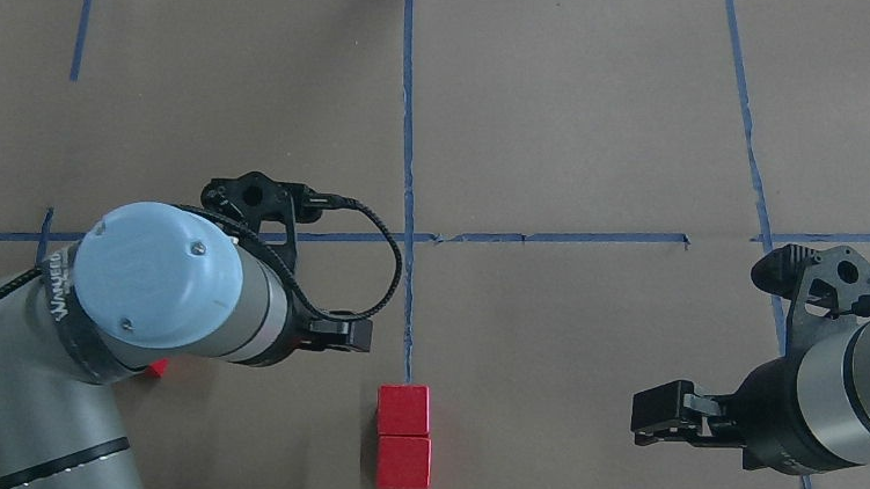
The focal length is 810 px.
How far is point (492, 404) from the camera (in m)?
0.83
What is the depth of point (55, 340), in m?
0.45
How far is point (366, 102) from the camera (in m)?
0.96
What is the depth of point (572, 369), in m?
0.85
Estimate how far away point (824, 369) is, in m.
0.44
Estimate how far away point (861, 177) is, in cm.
93.1
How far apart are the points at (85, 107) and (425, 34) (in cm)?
41.5
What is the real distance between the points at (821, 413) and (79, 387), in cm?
41.3
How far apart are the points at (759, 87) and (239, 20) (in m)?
0.64
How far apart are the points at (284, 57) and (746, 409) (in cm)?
71.6
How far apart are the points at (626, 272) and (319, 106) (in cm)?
40.7
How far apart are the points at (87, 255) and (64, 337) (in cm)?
5.3
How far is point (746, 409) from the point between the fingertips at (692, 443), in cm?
13.3
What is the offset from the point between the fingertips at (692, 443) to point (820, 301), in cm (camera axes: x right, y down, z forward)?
3.5, -10.5, -13.3
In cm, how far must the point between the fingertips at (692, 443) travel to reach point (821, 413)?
19.6
